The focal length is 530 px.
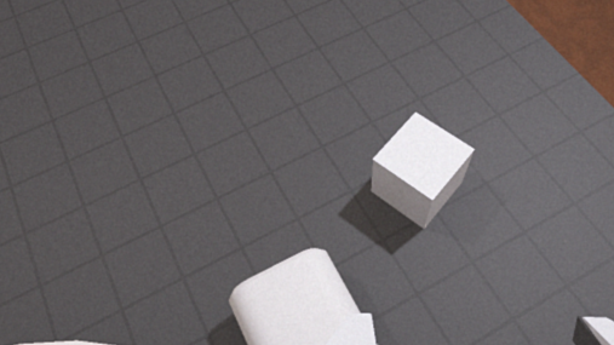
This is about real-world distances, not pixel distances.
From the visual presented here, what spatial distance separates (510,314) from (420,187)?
2.22 inches

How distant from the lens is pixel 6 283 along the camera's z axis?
209mm

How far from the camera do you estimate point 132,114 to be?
0.796 feet

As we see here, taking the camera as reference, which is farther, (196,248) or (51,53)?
(51,53)

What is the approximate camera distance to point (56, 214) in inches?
8.71

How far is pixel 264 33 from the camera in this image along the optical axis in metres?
0.260

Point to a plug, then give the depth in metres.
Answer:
(291, 317), 0.167 metres

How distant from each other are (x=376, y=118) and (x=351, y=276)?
0.072m

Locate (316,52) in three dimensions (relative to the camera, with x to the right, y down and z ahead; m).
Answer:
(0.005, -0.057, 0.251)

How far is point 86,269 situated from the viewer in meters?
0.209

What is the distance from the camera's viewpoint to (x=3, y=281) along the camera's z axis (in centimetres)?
20.9

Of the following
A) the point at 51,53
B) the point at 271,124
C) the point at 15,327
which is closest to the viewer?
the point at 15,327

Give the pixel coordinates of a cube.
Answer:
(419,170)

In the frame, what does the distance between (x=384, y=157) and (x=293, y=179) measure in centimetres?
4.5

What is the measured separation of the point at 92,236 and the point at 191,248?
41 mm

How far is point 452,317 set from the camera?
18.7 centimetres

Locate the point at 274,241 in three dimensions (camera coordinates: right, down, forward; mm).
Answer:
(-13, 27, 207)

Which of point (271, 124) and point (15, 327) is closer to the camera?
point (15, 327)

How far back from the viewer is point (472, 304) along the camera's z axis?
0.189m
